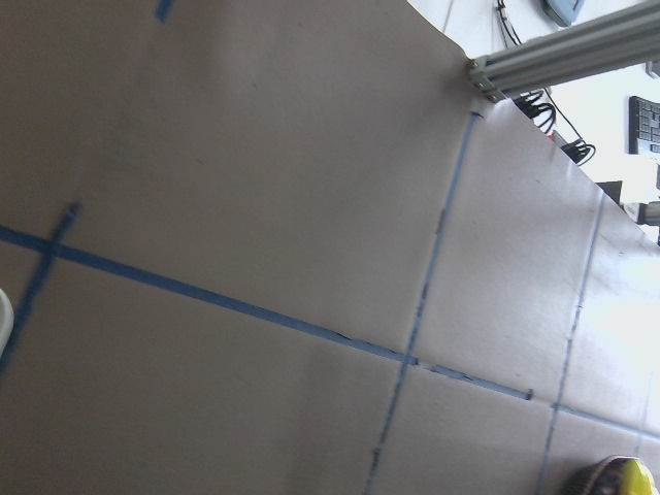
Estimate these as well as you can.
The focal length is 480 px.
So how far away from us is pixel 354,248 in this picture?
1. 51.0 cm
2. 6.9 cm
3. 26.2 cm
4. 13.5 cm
1
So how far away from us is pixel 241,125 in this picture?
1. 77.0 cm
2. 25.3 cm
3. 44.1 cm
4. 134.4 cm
3
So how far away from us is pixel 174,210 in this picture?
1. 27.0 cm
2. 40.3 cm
2
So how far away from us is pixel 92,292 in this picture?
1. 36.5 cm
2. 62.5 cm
1
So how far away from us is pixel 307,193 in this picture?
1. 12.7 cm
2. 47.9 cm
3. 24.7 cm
2
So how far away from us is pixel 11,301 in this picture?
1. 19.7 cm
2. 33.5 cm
2
